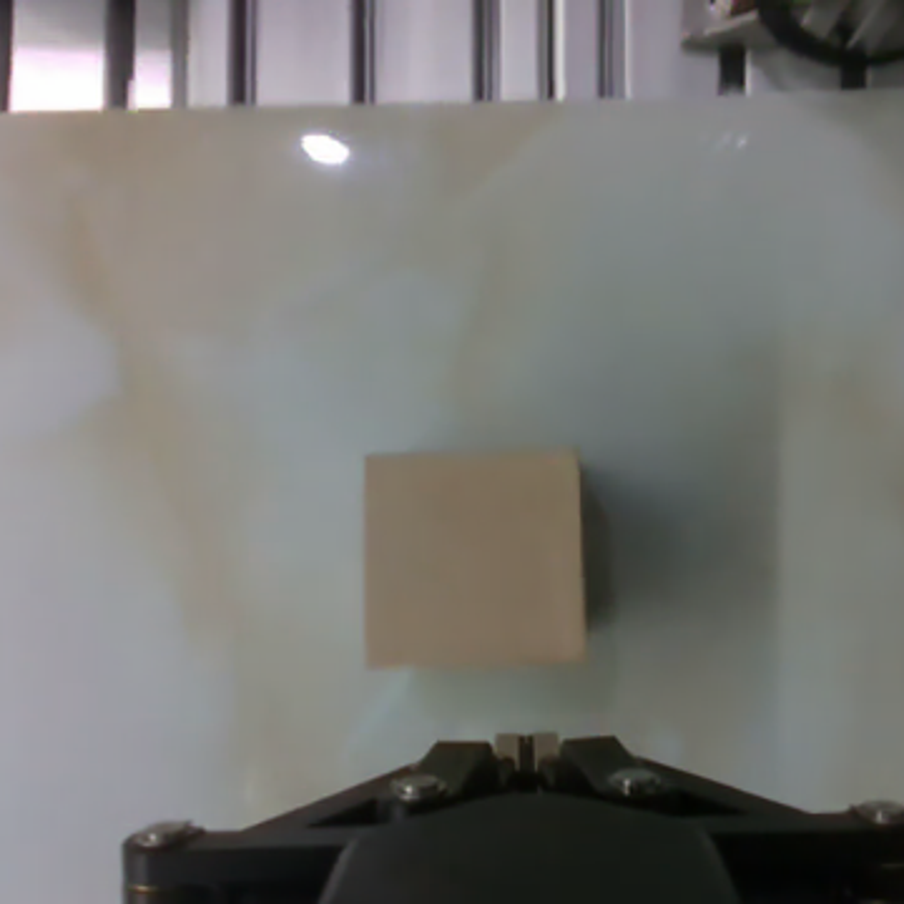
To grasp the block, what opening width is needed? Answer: Around 2.3 inches, I'd say.
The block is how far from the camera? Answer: Estimated at 12.0 inches.
